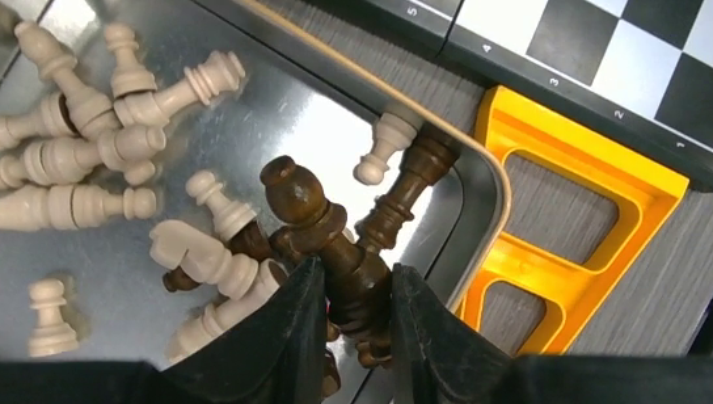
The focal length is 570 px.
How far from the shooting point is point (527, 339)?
0.248 m

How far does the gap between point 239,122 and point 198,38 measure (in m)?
0.036

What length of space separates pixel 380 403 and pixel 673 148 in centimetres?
16.2

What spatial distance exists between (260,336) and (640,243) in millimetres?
201

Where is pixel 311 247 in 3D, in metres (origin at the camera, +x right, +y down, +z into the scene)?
(-0.010, 0.010, 0.125)

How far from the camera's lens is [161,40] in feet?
0.734

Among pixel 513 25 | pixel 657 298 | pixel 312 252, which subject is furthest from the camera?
pixel 657 298

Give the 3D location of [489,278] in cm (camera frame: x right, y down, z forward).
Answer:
(5.5, 3.2, 23.5)

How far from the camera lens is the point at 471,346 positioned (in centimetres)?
8.9

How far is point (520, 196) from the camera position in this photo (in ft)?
0.814

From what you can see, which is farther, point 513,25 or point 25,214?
point 513,25

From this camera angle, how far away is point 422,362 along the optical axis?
0.278 ft

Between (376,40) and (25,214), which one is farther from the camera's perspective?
(376,40)

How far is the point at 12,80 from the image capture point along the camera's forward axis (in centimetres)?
21.7

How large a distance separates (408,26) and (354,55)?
1.03 inches

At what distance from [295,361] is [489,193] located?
0.125 meters

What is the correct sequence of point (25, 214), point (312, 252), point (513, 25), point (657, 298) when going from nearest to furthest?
point (312, 252)
point (25, 214)
point (513, 25)
point (657, 298)

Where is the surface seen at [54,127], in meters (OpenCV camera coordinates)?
(-0.108, -0.027, 0.204)

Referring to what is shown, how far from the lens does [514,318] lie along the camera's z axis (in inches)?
9.78

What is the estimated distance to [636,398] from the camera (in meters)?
0.033

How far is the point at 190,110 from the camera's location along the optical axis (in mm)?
226

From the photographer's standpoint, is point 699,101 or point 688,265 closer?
point 699,101

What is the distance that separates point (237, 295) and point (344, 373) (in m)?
0.062
